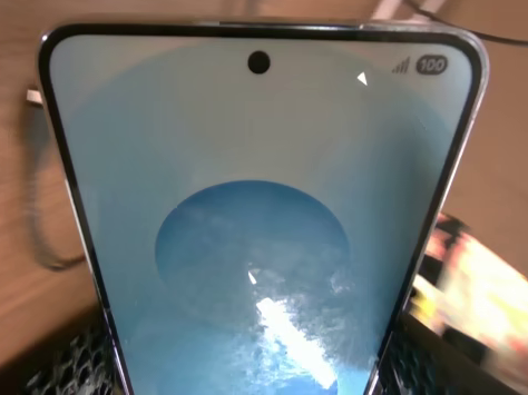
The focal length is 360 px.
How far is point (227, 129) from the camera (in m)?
0.063
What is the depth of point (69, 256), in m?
0.264
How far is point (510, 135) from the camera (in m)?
0.656
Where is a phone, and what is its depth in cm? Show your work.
Position in the image: (262, 138)
Edges: (75, 208), (438, 208)
Span in pixels = 438 - 75 = 363 px
Physical span ≈ 7.0 cm
Depth = focal length × physical span / span in pixels = 360 × 7.0 / 363 = 6.9 cm
